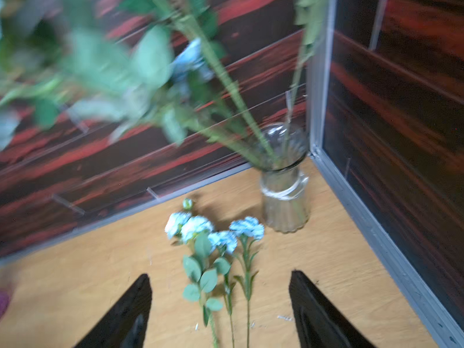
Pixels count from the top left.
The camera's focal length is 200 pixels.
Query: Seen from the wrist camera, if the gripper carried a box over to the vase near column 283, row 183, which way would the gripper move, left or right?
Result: Right
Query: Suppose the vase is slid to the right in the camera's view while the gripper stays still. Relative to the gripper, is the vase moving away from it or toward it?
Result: Away from it
